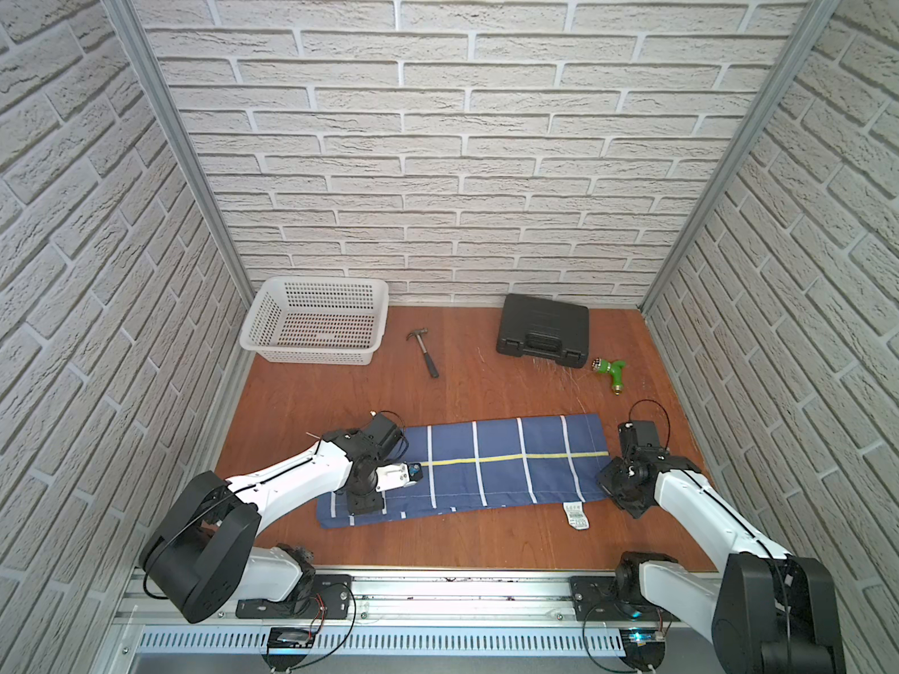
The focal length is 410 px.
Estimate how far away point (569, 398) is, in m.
1.036
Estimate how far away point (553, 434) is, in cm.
95.5
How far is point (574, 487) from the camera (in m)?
0.886
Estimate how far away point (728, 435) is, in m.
0.934
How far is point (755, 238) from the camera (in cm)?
85.4
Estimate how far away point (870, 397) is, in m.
0.626
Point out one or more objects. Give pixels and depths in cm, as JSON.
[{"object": "black plastic tool case", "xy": [533, 328], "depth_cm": 111.4}, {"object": "white plastic basket", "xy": [301, 319], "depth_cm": 119.0}, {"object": "hammer with black handle", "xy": [419, 333], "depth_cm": 115.0}]
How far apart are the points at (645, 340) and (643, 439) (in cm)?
53.8
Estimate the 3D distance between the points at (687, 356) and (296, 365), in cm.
103.0
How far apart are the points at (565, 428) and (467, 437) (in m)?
0.229
